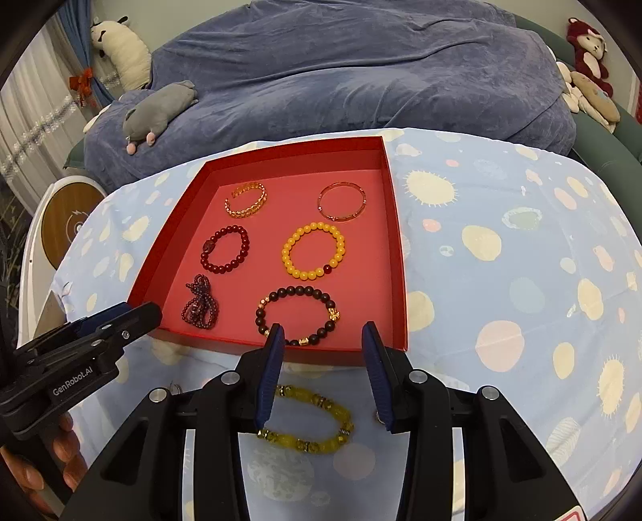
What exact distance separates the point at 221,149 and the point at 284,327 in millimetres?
811

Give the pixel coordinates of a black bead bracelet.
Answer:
(299, 315)

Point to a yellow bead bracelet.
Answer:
[309, 421]

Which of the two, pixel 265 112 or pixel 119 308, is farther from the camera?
pixel 265 112

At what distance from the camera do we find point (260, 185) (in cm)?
30.3

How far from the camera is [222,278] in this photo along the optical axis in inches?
9.45

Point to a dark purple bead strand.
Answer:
[201,303]

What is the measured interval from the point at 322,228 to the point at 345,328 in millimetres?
107

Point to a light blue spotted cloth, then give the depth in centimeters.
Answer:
[502, 261], 19.7 centimeters

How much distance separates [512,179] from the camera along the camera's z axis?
0.841ft

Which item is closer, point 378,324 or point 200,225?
point 378,324

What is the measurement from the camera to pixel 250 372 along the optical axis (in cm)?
8.4

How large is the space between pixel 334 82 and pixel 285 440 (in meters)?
0.93

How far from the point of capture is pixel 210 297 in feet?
0.71

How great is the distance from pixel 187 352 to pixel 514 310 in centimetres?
29.9

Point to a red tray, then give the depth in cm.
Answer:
(395, 241), 18.5 cm

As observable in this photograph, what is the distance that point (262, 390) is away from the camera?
0.250ft

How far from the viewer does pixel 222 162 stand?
0.30 meters

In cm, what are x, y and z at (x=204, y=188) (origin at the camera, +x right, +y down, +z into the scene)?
(-16.2, -11.2, 30.3)

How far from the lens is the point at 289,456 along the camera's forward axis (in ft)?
0.47

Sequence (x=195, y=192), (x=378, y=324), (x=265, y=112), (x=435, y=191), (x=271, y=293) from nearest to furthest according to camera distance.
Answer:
(x=378, y=324) < (x=271, y=293) < (x=435, y=191) < (x=195, y=192) < (x=265, y=112)

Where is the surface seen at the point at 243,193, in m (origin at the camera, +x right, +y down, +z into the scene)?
(-0.106, -0.102, 0.312)
